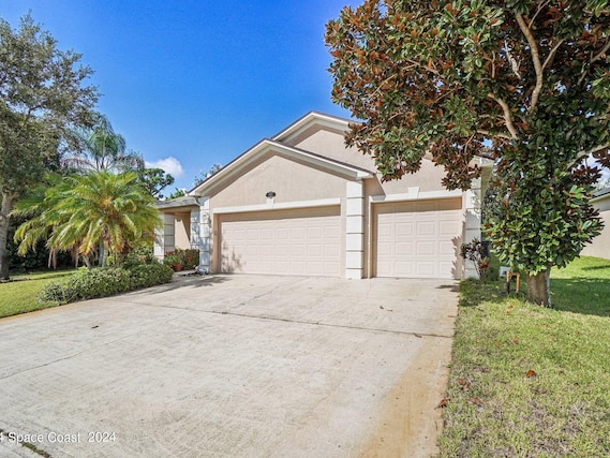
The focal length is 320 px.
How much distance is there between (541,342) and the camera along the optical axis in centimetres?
404

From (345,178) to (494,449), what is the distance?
8479 mm

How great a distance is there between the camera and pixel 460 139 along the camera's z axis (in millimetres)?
6924

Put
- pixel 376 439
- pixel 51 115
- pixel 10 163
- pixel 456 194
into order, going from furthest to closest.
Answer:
pixel 51 115
pixel 10 163
pixel 456 194
pixel 376 439

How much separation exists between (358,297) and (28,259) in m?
17.1

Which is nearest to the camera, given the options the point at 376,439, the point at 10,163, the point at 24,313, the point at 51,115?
the point at 376,439

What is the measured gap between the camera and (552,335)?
4.31 m

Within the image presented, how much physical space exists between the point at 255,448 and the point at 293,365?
1475 mm

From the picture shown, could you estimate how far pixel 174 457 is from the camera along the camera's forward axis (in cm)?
237

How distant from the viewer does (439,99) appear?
5604 millimetres

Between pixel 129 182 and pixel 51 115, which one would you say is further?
pixel 51 115

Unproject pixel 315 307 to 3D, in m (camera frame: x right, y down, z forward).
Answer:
(0.23, 1.63, 6.65)

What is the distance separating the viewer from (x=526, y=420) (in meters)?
2.49

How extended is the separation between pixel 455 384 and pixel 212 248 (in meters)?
10.6

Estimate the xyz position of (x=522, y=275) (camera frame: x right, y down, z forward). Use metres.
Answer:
(6.46, 1.37, 9.40)

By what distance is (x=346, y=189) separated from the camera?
10043 millimetres

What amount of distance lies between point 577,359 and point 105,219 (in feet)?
33.7

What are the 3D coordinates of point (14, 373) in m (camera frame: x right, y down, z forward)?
(-3.59, 1.79, 3.97)

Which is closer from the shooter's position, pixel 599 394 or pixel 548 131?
pixel 599 394

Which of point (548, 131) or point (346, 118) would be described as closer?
point (548, 131)

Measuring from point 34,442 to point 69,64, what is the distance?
15.2 metres

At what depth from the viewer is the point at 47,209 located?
34.5ft

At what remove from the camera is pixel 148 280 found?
9.86 metres
